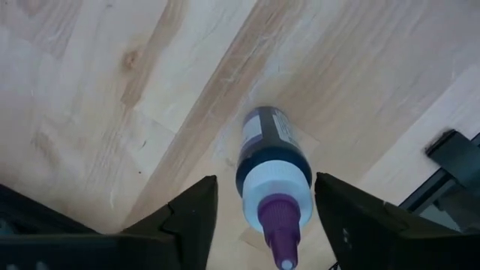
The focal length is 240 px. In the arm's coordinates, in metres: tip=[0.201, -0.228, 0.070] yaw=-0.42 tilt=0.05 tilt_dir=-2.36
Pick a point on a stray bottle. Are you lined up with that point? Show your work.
Stray bottle: pixel (271, 165)
Spot straight below the gripper: (264, 180)
Error right in the image ≈ 0.003 m
Error up in the image ≈ 0.007 m
Image right, in the arm's axes = (cos(yaw), sin(yaw)) = (cos(-0.42), sin(-0.42)) = (0.913, -0.408)
Image up, in the arm's axes = (-sin(yaw), cos(yaw)) = (0.408, 0.913)
Move = error right · image right + error up · image up = 0.003 · (0.913, -0.408) + 0.007 · (0.408, 0.913) = (0.006, 0.005) m
Goal = tip + move = (0.201, -0.228) + (0.006, 0.005) = (0.207, -0.223) m
Distance to move = √(0.006² + 0.005²) = 0.008 m
Lined up (within 0.02 m)? 0.008 < 0.02, so yes
